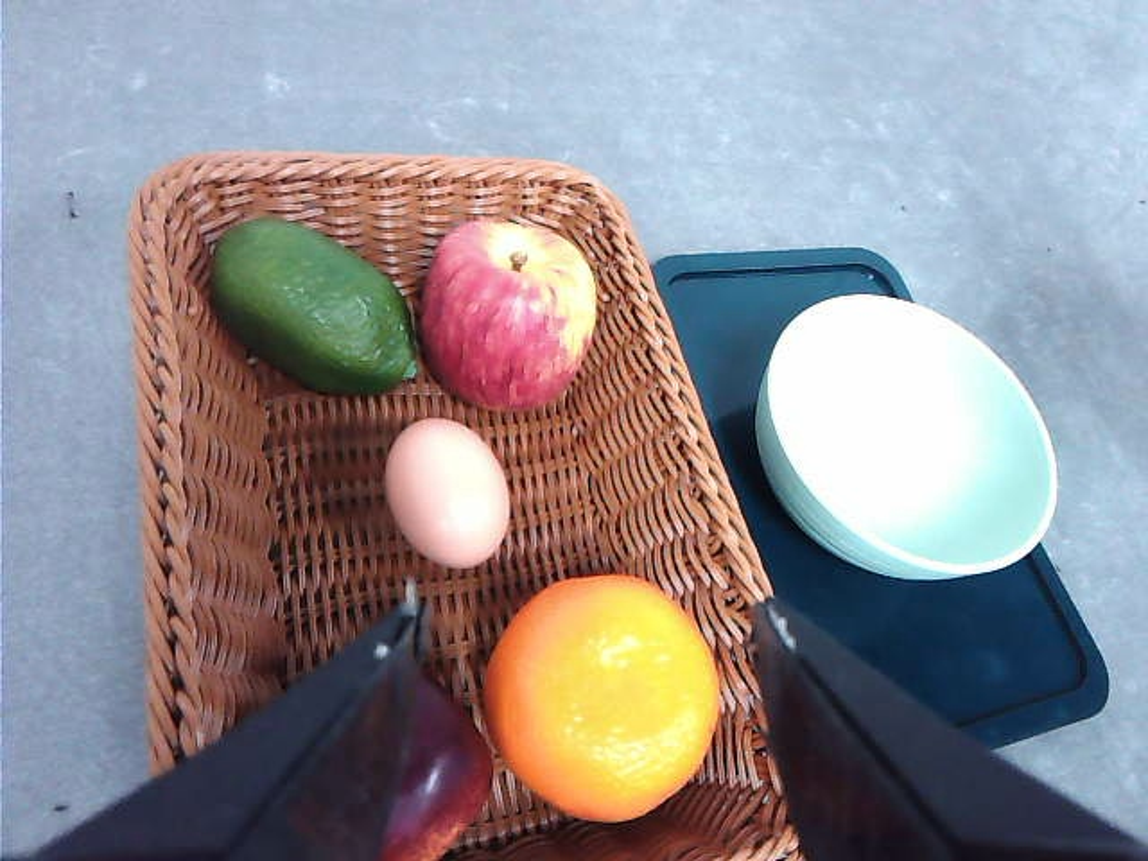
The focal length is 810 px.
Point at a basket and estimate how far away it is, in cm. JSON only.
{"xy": [277, 555], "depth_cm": 30.5}
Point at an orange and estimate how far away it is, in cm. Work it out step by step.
Pixel: (600, 695)
Opposite edges: (519, 612), (686, 779)
Apparent span = √((686 − 519)² + (779 − 612)²) = 236 px
Actual span ≈ 7.4 cm
Distance = focal length × actual span ÷ apparent span = 810 × 7.4 ÷ 236 = 25.4 cm
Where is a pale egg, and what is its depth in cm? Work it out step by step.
Pixel: (449, 497)
Opposite edges: (447, 420), (447, 565)
Apparent span = 565 − 420 = 145 px
Actual span ≈ 5.5 cm
Distance = focal length × actual span ÷ apparent span = 810 × 5.5 ÷ 145 = 30.7 cm
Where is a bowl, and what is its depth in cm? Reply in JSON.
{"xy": [906, 447], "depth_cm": 41.8}
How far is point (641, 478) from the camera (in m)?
0.334
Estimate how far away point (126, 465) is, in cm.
31.7
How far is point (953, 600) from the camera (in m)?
0.390
